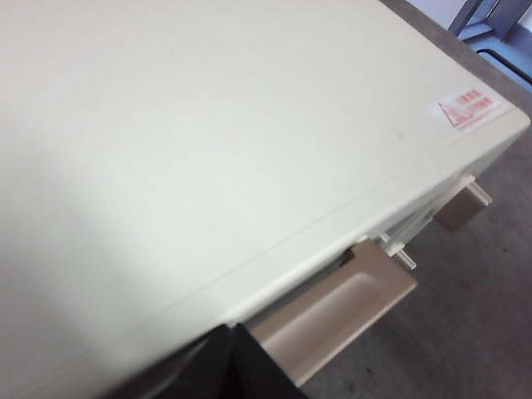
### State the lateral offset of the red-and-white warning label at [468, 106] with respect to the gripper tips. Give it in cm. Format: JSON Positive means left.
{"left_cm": -11.3}

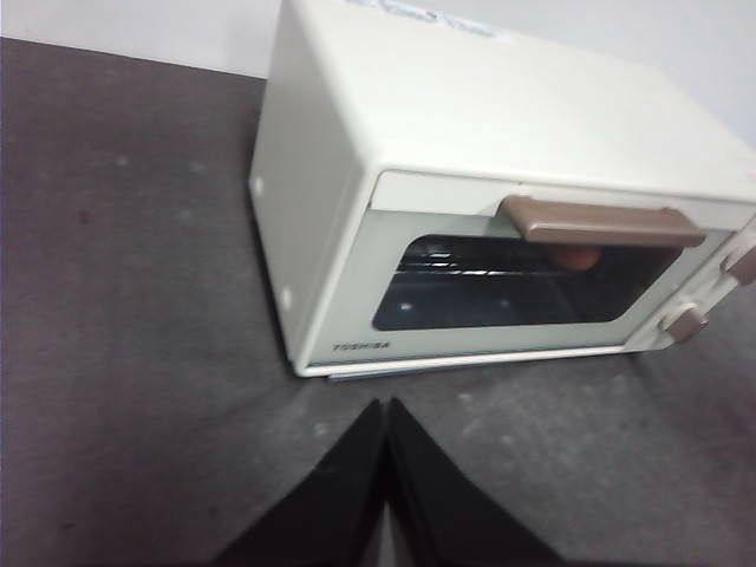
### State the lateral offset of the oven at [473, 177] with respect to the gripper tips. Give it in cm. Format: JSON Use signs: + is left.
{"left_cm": -4.1}

